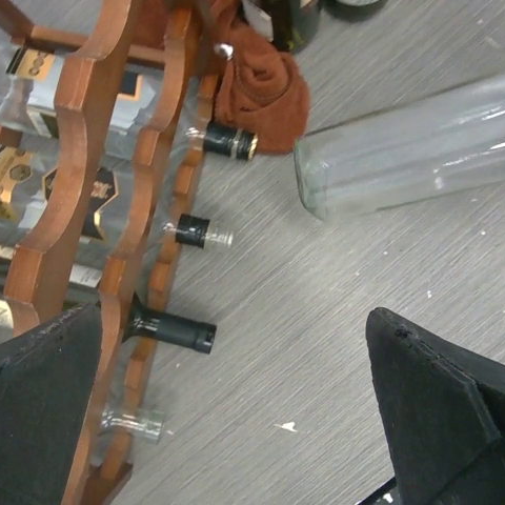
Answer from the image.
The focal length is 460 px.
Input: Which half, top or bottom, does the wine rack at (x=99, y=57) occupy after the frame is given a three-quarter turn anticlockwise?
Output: top
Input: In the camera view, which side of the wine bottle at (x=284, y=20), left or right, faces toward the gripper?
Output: left
